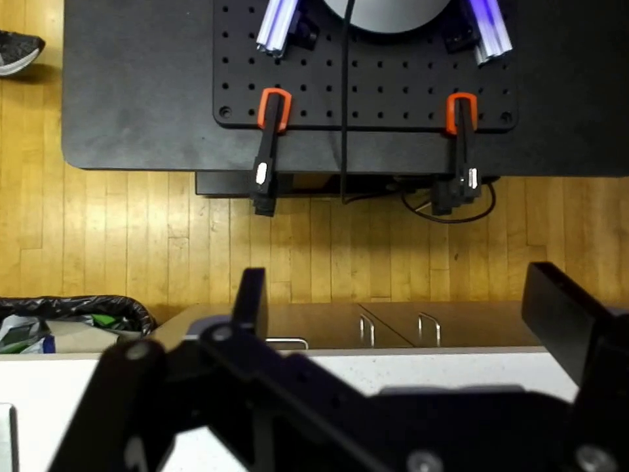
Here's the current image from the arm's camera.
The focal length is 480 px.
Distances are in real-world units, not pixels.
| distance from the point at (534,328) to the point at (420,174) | 13.4 inches. |
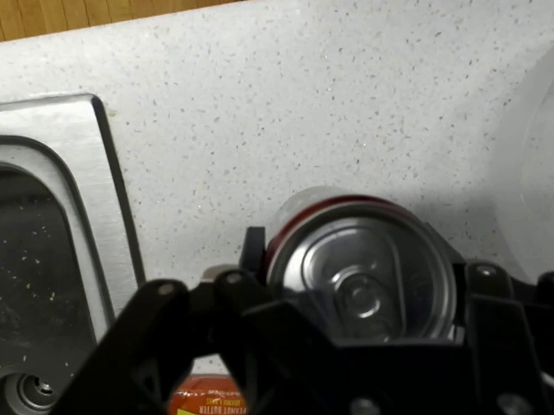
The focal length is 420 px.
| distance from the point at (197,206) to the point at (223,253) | 1.6 inches. |
